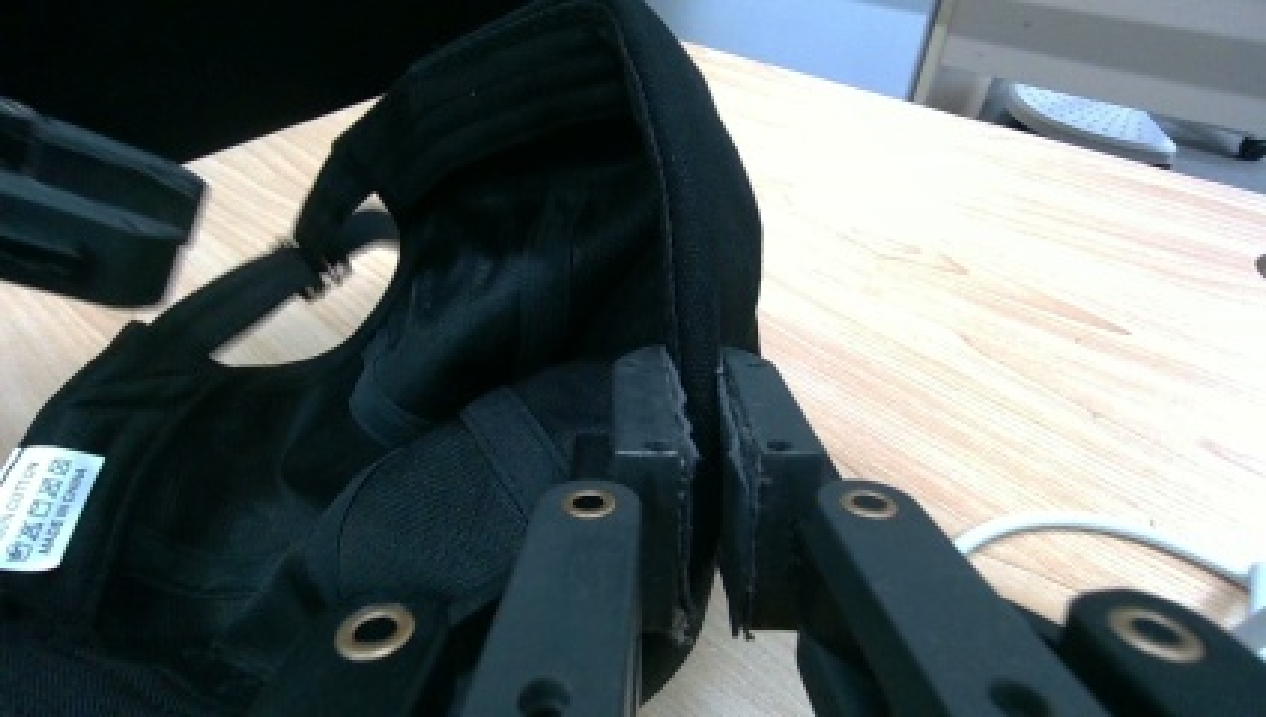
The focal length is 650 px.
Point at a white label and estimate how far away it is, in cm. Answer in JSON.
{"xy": [46, 509], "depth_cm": 15.4}
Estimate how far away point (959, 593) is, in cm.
5.6
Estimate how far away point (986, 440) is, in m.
0.24
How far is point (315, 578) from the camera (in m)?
0.12
